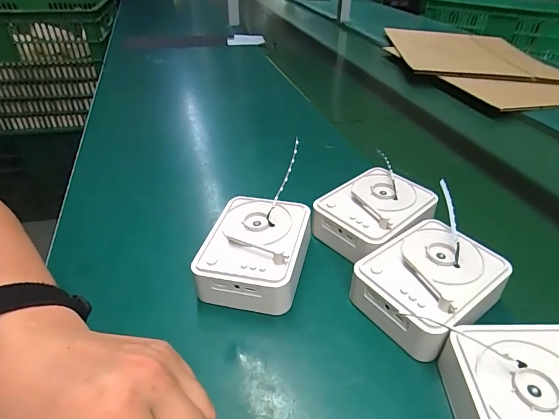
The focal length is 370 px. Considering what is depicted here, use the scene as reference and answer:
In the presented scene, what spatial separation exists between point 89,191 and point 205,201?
57.1cm

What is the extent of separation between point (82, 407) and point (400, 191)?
0.369 metres

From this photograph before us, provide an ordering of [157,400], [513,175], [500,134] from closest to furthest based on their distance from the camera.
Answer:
[157,400] → [513,175] → [500,134]

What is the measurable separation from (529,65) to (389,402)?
1219mm

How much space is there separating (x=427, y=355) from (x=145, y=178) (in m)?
1.701

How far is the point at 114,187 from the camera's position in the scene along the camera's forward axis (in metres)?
1.856

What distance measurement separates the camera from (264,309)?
353 millimetres

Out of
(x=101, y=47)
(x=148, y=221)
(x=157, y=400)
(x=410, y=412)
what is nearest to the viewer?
(x=157, y=400)

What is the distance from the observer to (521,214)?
51.6cm

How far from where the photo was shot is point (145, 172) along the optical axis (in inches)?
70.43

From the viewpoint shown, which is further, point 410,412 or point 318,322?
point 318,322

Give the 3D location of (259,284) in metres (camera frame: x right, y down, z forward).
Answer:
(-0.018, 0.068, 0.336)

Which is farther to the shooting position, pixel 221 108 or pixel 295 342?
pixel 221 108

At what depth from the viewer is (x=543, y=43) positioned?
5.161ft

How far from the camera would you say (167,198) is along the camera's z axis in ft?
6.019

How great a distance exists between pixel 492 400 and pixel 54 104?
1567 mm

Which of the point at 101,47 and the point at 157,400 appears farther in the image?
the point at 101,47

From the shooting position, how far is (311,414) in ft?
0.928

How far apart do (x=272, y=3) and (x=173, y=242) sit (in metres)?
1.665

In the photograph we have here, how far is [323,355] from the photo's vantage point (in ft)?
1.067

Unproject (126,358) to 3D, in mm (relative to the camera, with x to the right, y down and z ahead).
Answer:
(-79, 77, 195)

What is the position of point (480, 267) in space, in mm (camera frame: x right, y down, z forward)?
(186, 54, 336)

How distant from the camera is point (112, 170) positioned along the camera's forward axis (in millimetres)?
1815
